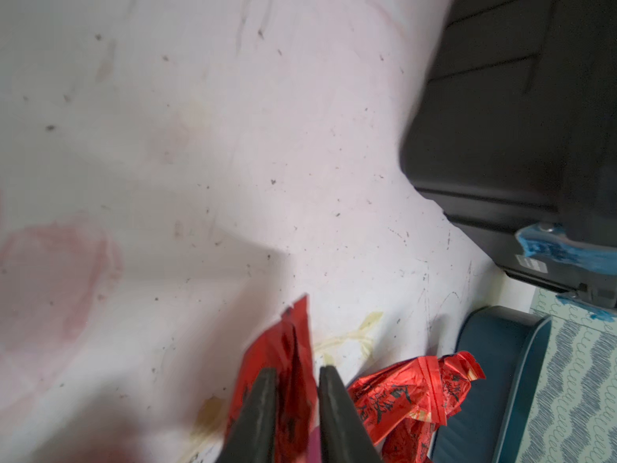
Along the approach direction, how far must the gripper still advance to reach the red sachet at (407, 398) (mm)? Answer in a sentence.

The fingertips would draw even with the red sachet at (407, 398) after a forward move of 66 millimetres.

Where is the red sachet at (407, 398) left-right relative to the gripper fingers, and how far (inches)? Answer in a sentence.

For the fingers to line up with the red sachet at (407, 398), the hand should shift 3.3 inches right.

